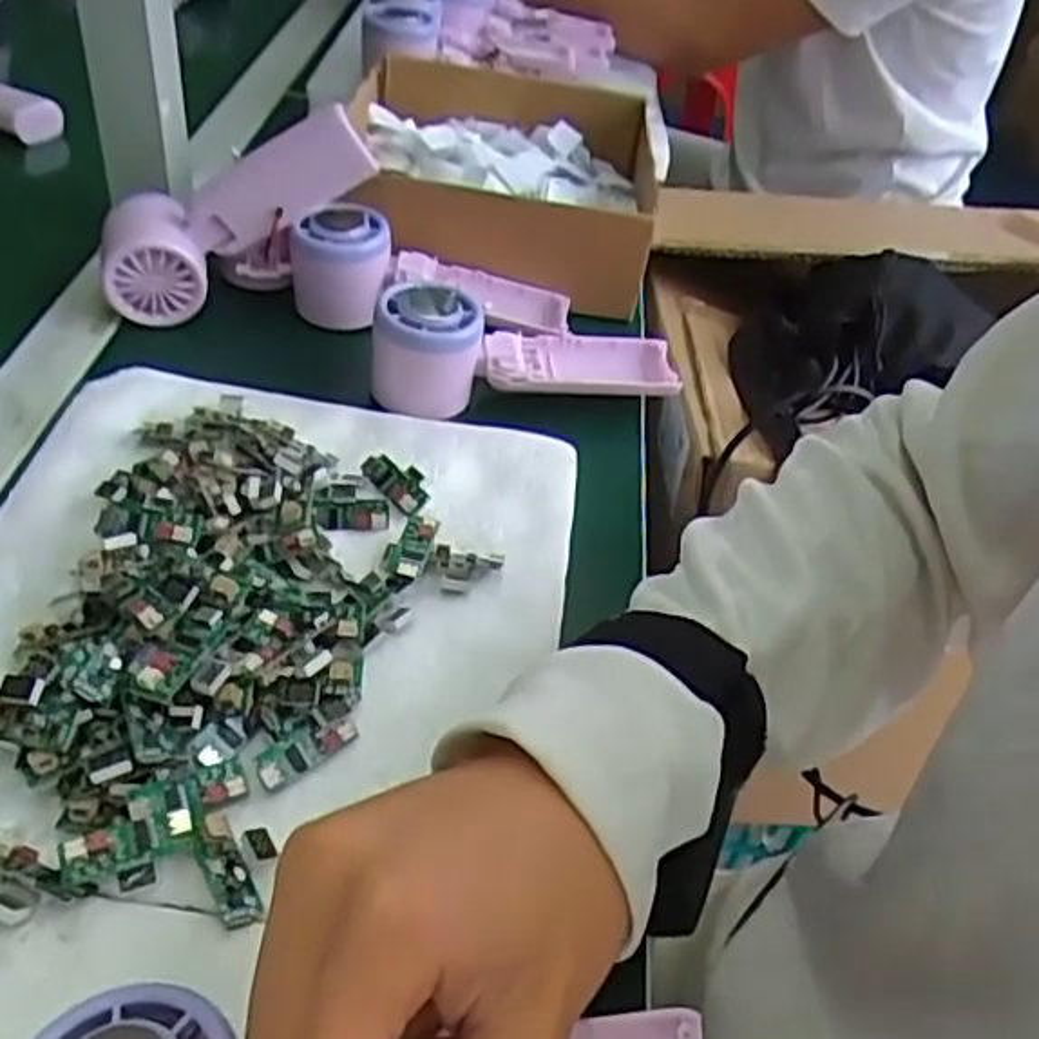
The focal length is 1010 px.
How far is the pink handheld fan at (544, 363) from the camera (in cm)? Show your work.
Endpoints: (372, 345), (676, 375)
Physical span: about 16.3 cm
Apparent span = sqrt((676 - 372)^2 + (375 - 345)^2) = 305 px
Depth = focal length * physical span / apparent span = 1010 * 16.3 / 305 = 54.0 cm
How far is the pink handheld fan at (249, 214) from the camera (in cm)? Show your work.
Endpoints: (102, 288), (370, 152)
Physical span: about 16.8 cm
Apparent span = sqrt((370 - 102)^2 + (288 - 152)^2) = 301 px
Depth = focal length * physical span / apparent span = 1010 * 16.8 / 301 = 56.4 cm
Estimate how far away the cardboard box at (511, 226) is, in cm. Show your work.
Endpoints: (346, 113), (653, 173)
Physical span: about 21.0 cm
Apparent span = sqrt((653 - 346)^2 + (173 - 113)^2) = 313 px
Depth = focal length * physical span / apparent span = 1010 * 21.0 / 313 = 67.8 cm
